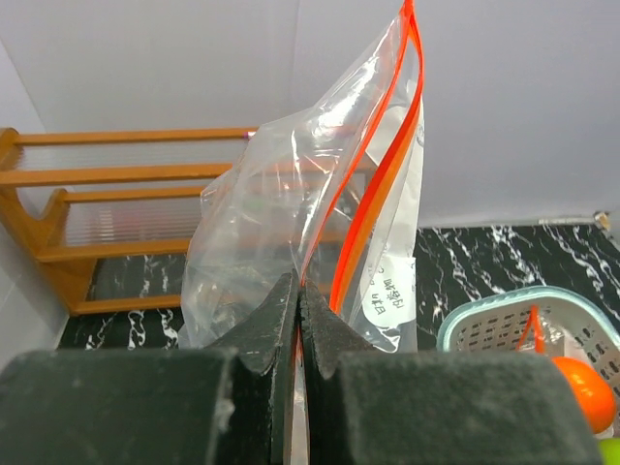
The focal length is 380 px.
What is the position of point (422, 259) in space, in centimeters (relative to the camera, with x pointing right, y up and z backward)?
(24.4, -4.9, -77.2)

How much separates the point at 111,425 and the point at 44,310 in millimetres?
709

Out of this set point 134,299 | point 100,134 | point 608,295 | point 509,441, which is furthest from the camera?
point 608,295

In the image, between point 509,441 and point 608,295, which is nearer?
point 509,441

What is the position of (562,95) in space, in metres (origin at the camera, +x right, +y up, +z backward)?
(0.467, 0.252, -0.676)

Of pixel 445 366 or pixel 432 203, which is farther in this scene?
pixel 432 203

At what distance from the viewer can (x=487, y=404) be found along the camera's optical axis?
0.101ft

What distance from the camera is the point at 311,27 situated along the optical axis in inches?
22.24

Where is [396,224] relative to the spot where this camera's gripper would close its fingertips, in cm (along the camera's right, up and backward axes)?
(5.0, 2.4, -4.5)

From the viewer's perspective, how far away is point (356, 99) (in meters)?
0.167

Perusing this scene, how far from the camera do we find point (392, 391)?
0.031 meters

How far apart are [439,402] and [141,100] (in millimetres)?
685

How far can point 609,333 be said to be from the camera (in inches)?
18.81

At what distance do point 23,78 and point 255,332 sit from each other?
681 millimetres

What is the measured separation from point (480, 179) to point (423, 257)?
0.674 ft

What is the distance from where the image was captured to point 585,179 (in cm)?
82.3

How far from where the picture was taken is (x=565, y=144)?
2.470 ft

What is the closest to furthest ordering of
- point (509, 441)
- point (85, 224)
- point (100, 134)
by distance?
point (509, 441), point (100, 134), point (85, 224)

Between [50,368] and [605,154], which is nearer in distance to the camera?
[50,368]

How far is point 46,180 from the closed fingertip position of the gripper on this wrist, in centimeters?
42.4

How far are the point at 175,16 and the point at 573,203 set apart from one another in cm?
91.2

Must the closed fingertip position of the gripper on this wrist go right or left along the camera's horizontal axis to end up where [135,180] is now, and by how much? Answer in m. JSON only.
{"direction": "left", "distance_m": 0.200}

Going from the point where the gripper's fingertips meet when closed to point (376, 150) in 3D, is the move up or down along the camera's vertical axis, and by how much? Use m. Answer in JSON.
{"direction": "up", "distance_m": 0.057}

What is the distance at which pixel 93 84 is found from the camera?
58.8 centimetres

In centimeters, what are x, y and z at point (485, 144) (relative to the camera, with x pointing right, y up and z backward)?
(35.5, 17.6, -73.3)

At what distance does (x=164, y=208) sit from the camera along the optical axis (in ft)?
2.037

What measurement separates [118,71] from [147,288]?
36.5cm
